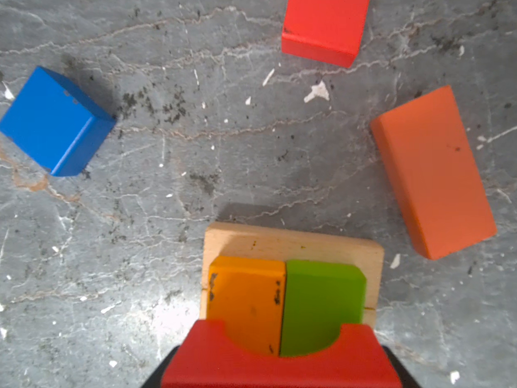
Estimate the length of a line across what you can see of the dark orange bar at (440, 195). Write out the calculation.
Actual size ≈ 6.0 cm
Edges: (409, 102), (459, 250)
Size in the image = sqrt((459 - 409)^2 + (250 - 102)^2) = 156 px
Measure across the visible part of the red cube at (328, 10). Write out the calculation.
Actual size ≈ 3.0 cm
Edges: (287, 2), (365, 18)
Size in the image = sqrt((365 - 287)^2 + (18 - 2)^2) = 80 px
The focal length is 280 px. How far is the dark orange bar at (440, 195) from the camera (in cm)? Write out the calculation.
Depth = focal length * actual size / size in the image = 280 * 6.0 / 156 = 10.8 cm
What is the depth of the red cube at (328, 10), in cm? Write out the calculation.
Depth = focal length * actual size / size in the image = 280 * 3.0 / 80 = 10.5 cm
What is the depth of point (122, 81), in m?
0.124
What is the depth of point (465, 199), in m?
0.112
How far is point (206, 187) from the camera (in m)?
0.128
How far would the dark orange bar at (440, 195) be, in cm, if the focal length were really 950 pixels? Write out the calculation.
Depth = focal length * actual size / size in the image = 950 * 6.0 / 156 = 36.5 cm
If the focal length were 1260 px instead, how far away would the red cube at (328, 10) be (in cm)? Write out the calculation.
Depth = focal length * actual size / size in the image = 1260 * 3.0 / 80 = 47.2 cm
